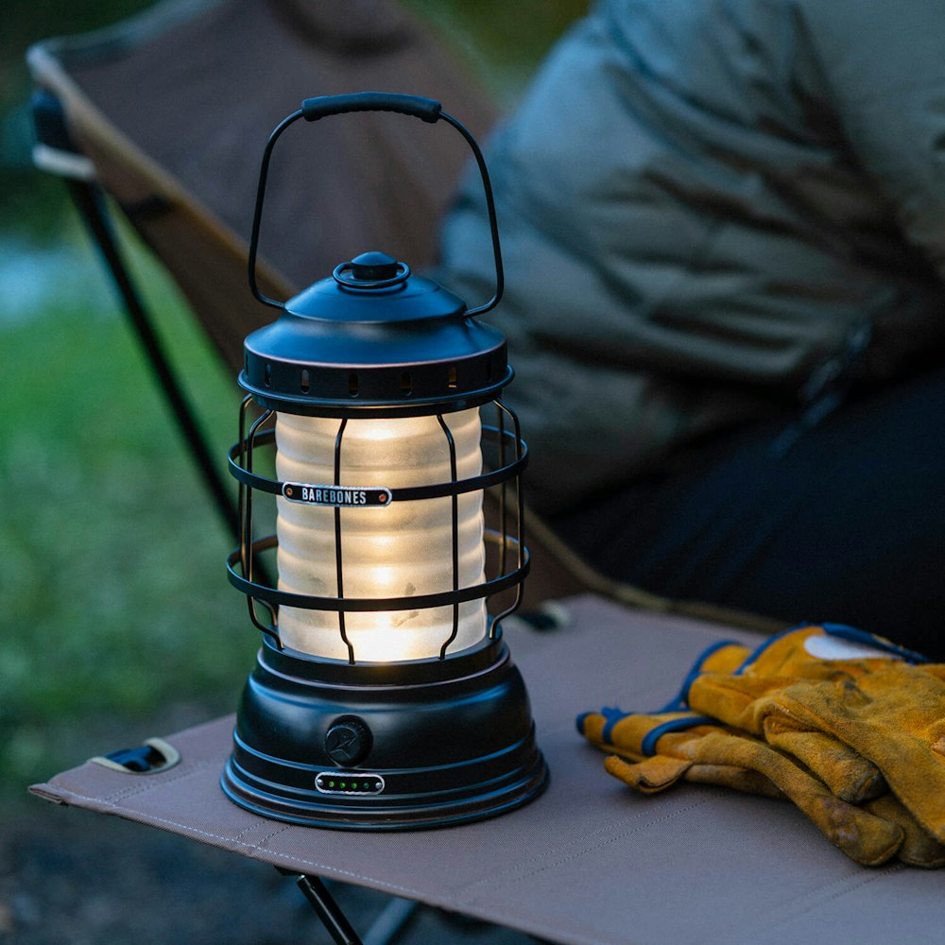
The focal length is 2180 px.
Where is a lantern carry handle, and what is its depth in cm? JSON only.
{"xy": [373, 105], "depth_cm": 91.7}
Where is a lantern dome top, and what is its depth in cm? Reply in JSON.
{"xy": [373, 347], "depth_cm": 90.0}
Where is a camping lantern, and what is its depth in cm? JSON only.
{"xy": [381, 546], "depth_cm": 93.4}
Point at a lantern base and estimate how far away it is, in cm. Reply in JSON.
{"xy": [383, 741], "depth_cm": 92.7}
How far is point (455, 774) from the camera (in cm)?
93.6
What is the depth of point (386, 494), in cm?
90.3
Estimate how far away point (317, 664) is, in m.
0.941
